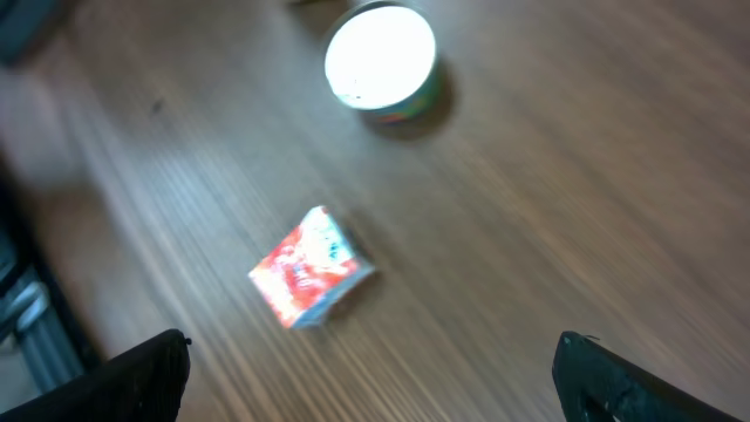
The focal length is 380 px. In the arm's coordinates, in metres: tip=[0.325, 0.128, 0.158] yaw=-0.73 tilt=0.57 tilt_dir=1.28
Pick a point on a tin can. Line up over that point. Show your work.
Tin can: at (381, 53)
Spot straight below the gripper: (438, 281)
Error right in the picture: about -0.033 m
Error up in the picture: about 0.151 m
Picture right, in the arm's axes = (cos(yaw), sin(yaw)) = (cos(-0.73), sin(-0.73)) = (0.745, -0.667)
Picture up, in the arm's axes = (-sin(yaw), cos(yaw)) = (0.667, 0.745)
Move = error right * picture right + error up * picture up = -0.033 * (0.745, -0.667) + 0.151 * (0.667, 0.745) = (0.076, 0.135) m
Target = tip + move = (0.325, 0.128) + (0.076, 0.135) = (0.401, 0.263) m
Distance to move = sqrt(0.076^2 + 0.135^2) = 0.155 m
Lined up already (within 0.02 m)? 0.155 >= 0.02, so no
